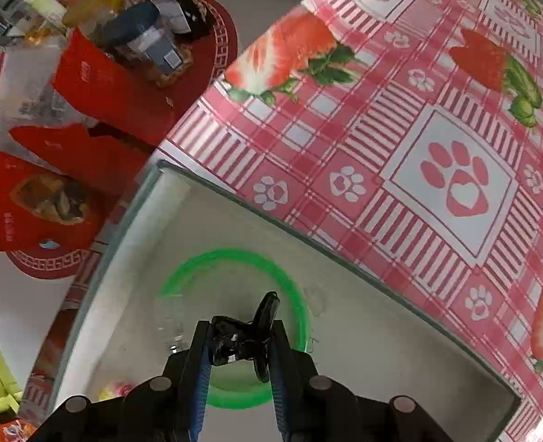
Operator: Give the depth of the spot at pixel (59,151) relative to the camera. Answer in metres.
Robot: 0.253 m
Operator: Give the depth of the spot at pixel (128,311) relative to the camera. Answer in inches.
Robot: 5.6 in
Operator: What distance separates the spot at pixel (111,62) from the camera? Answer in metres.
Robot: 0.303 m
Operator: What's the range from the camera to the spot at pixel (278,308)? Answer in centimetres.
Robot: 12.2 cm
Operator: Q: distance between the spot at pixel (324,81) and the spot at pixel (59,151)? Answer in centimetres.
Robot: 29.1 cm
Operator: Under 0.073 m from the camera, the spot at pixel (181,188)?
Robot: Nope
